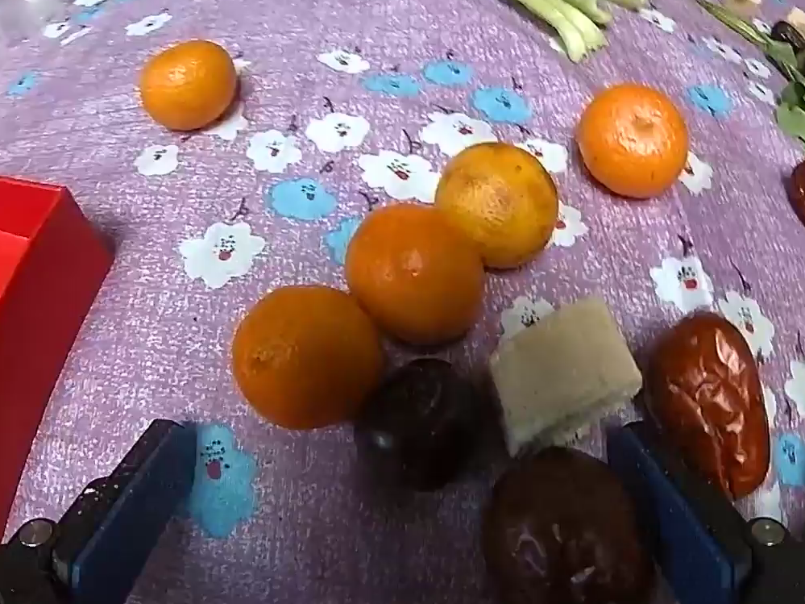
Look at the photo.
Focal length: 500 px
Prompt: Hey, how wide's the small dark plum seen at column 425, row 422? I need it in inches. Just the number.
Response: 1.2

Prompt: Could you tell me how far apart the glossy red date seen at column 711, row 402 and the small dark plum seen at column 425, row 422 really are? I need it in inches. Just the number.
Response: 2.5

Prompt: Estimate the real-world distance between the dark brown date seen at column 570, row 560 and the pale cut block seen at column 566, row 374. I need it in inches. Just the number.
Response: 1.4

